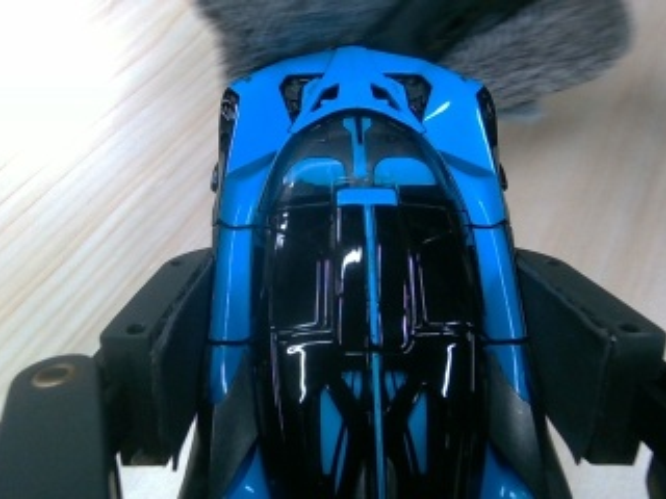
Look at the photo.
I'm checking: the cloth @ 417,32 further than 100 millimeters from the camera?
Yes

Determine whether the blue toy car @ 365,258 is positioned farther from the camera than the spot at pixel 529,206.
No

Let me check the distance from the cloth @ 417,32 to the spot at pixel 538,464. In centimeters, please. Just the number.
11.1

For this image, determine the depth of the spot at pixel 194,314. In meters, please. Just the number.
0.075

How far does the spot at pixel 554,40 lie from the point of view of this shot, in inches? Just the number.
5.6

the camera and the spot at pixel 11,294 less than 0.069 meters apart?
No

